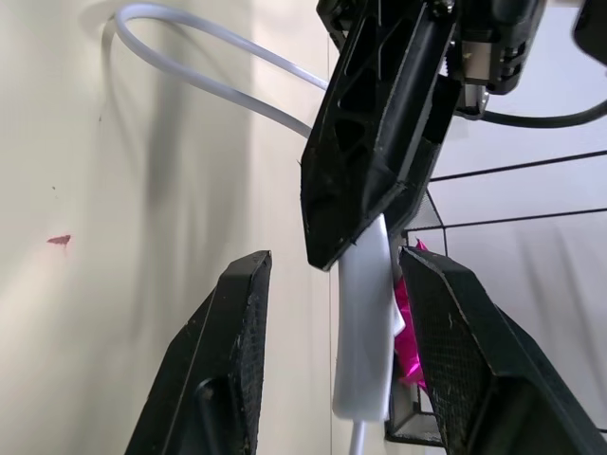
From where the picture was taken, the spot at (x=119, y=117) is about 14.7cm away.
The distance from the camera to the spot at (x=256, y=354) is 8.3cm.
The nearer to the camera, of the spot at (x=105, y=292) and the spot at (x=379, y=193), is the spot at (x=379, y=193).
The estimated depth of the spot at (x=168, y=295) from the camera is 15.7cm.
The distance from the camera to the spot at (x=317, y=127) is 9.5cm.
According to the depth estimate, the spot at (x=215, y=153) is 20.4cm from the camera.
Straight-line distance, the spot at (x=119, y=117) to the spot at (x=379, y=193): 11.4cm.
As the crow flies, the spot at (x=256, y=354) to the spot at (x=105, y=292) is 7.4cm.
